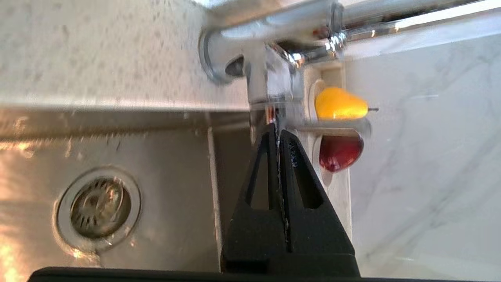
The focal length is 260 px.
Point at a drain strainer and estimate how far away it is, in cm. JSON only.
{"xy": [100, 205], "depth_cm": 35.5}
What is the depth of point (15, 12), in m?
0.119
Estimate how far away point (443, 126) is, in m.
0.473
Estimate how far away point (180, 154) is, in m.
0.497
